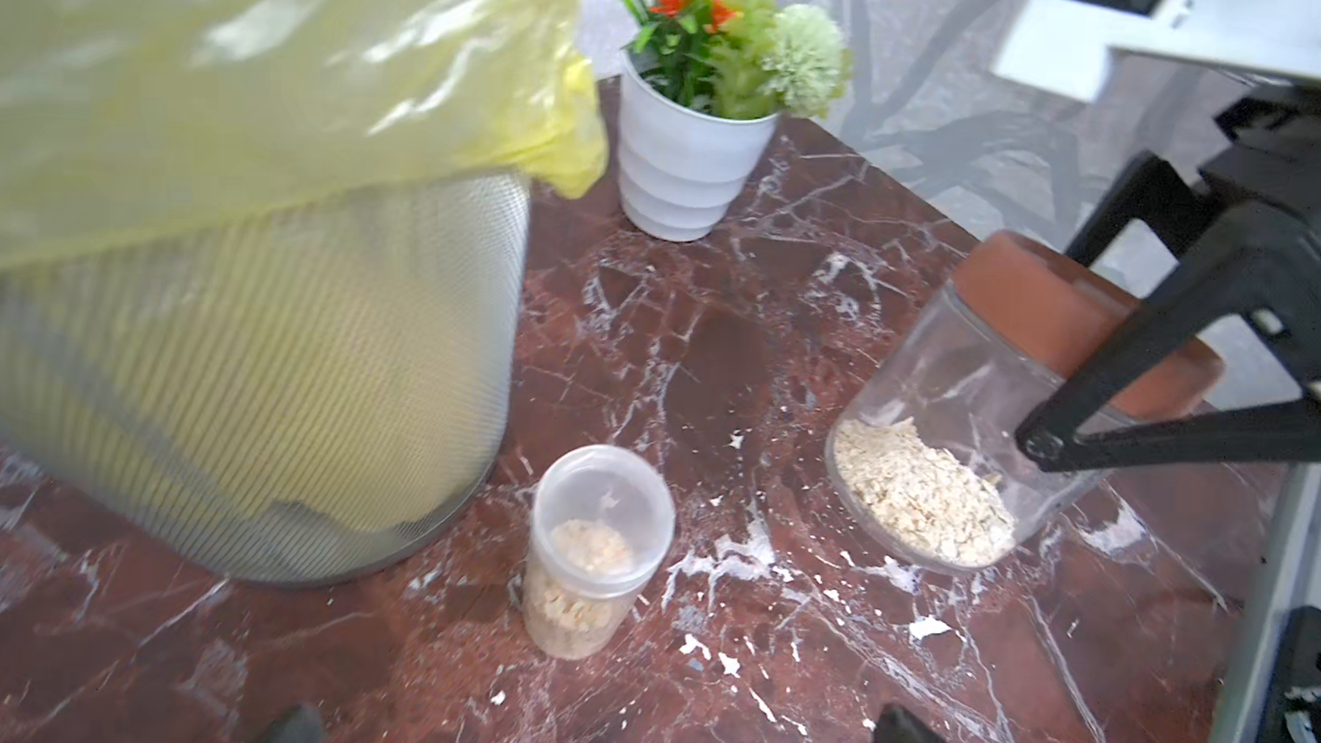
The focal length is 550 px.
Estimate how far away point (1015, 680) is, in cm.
32.8
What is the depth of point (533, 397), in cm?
37.6
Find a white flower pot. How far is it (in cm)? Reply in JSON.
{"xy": [690, 156], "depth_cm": 40.5}
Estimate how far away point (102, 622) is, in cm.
26.6
